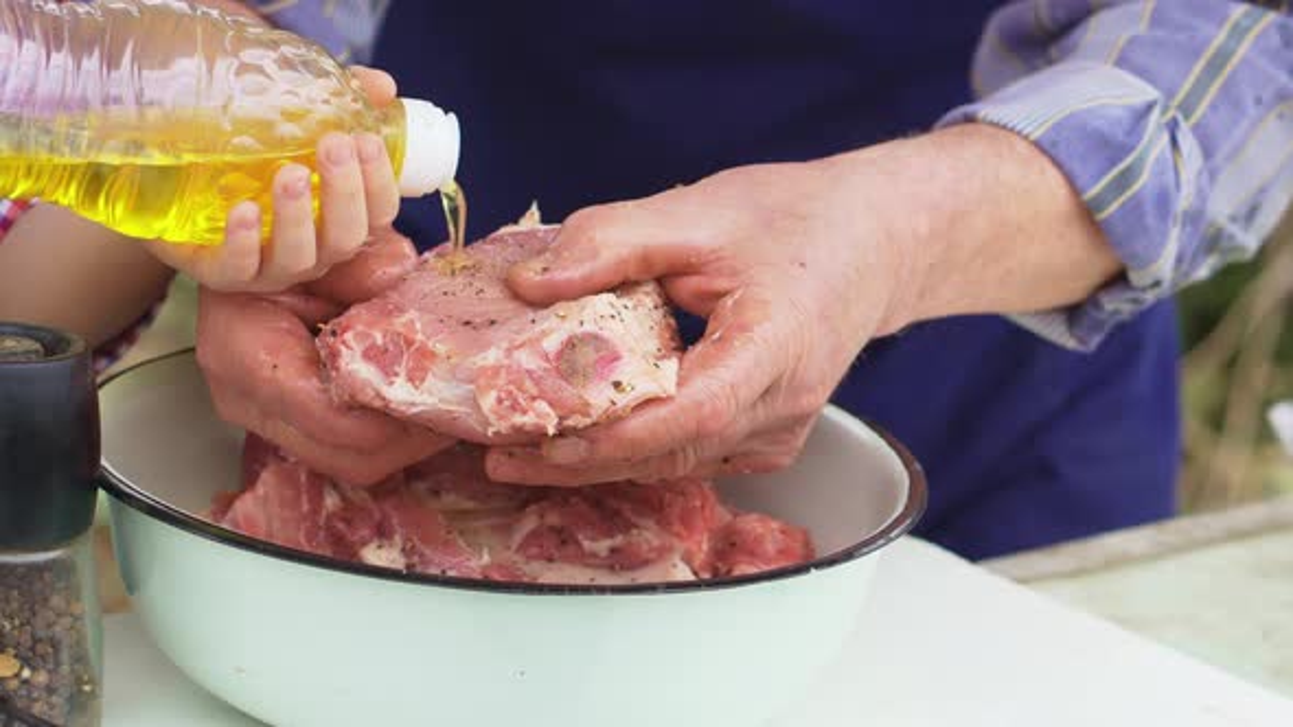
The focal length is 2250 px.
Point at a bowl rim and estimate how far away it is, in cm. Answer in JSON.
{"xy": [507, 585], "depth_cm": 71.2}
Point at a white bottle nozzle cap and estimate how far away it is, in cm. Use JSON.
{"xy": [428, 147], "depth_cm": 77.5}
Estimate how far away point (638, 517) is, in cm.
85.0
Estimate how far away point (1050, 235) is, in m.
0.993
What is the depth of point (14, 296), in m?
0.972
